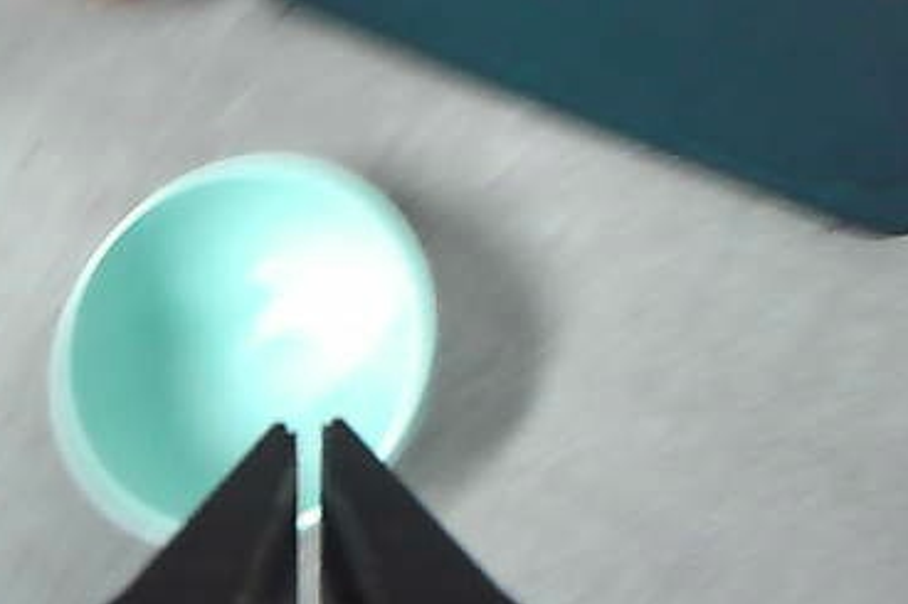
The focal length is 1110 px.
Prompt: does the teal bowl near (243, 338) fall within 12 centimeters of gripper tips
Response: no

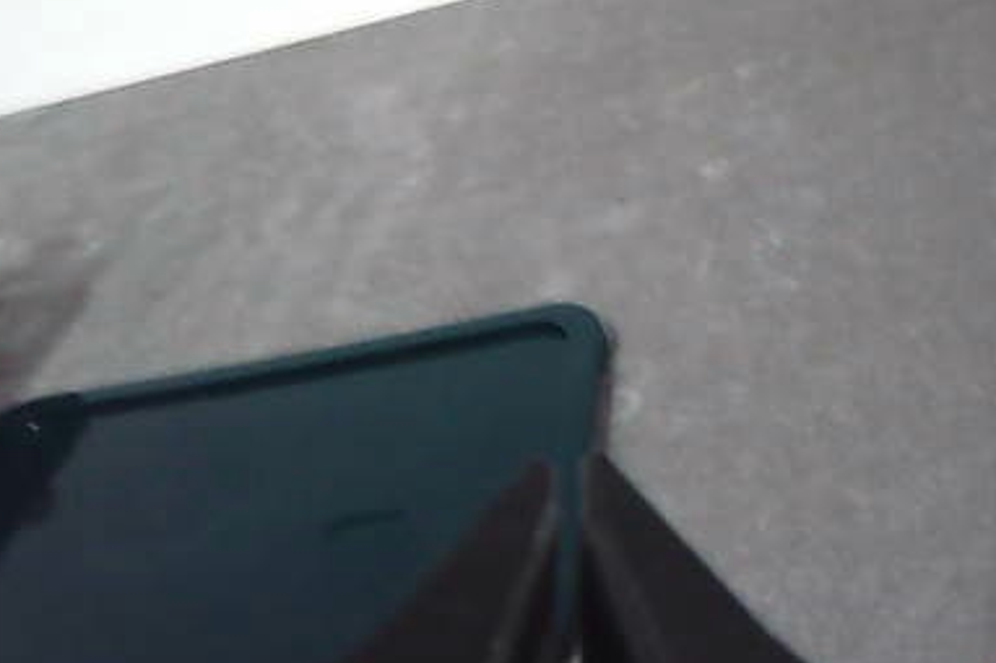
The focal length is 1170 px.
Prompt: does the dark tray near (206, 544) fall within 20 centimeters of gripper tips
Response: no

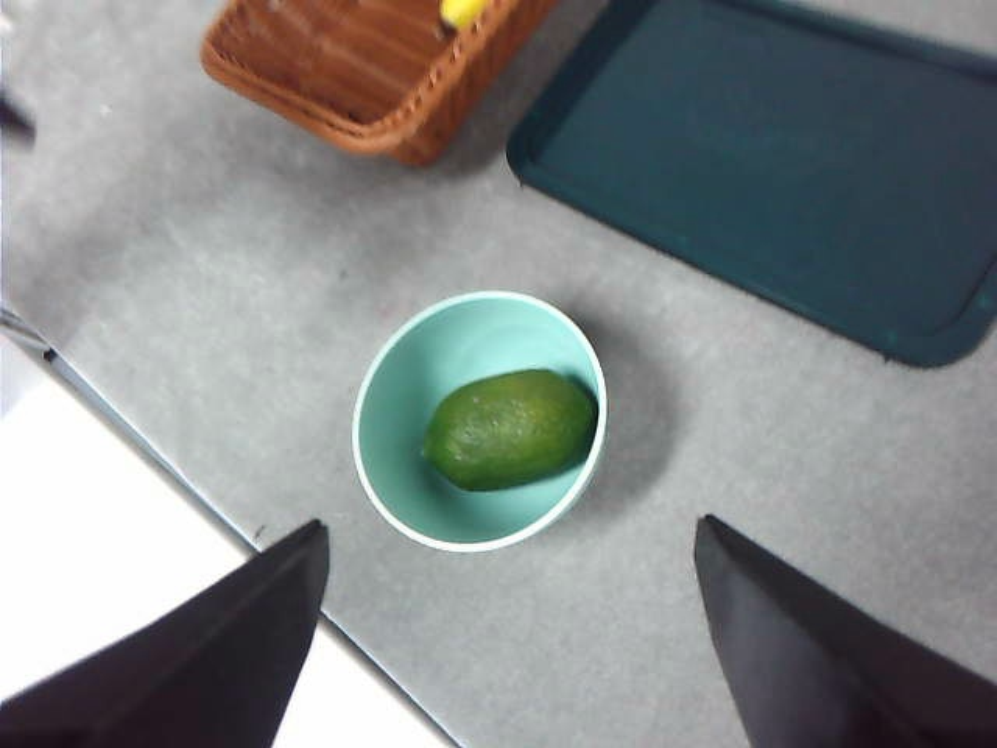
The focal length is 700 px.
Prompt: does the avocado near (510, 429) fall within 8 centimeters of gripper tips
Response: no

